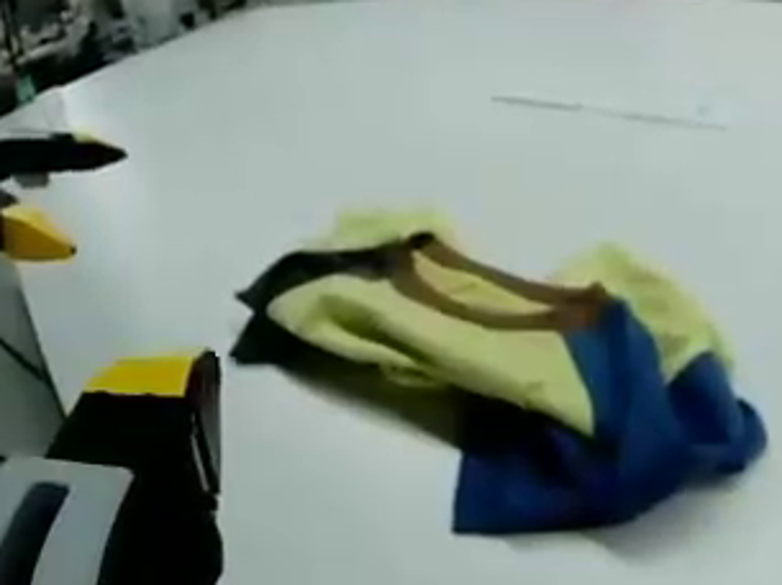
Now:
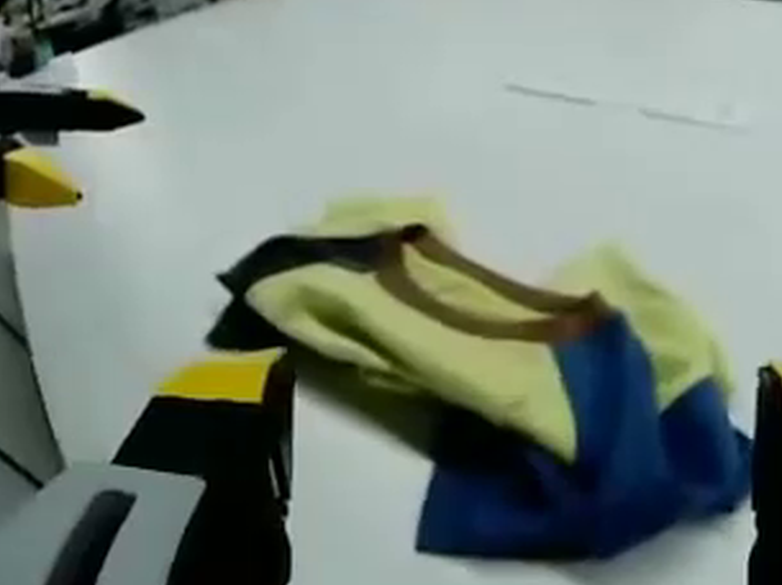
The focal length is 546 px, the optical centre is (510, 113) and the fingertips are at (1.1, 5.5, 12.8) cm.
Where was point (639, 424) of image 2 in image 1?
[648, 398]
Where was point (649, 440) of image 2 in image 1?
[659, 411]
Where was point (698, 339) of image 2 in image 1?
[697, 319]
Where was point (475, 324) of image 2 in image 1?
[489, 319]
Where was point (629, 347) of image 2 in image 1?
[633, 330]
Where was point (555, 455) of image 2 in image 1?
[576, 432]
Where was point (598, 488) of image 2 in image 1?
[618, 460]
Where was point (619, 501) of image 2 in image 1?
[636, 470]
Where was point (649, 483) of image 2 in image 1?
[662, 451]
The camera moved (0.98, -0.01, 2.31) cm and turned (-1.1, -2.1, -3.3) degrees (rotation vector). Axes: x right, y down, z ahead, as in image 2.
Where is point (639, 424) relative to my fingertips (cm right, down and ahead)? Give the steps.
Match in image 1: (648, 398)
Lens distortion: too large to triangulate
Estimated depth ≈ 17.8 cm
Right of the camera ≈ 4.9 cm
Down from the camera ≈ 11.7 cm
From the fingertips = (right, down, depth) − fingertips = (4.9, 11.7, 17.8) − (1.1, 5.5, 12.8) = (3.8, 6.2, 5.0) cm
Between the fingers? no
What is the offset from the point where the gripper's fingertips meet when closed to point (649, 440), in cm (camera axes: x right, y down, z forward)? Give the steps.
Match in image 1: (659, 411)
Lens distortion: too large to triangulate
Estimated depth ≈ 17.1 cm
Right of the camera ≈ 5.1 cm
Down from the camera ≈ 12.0 cm
From the fingertips = (right, down, depth) − fingertips = (5.1, 12.0, 17.1) − (1.1, 5.5, 12.8) = (4.0, 6.5, 4.3) cm
Between the fingers? no
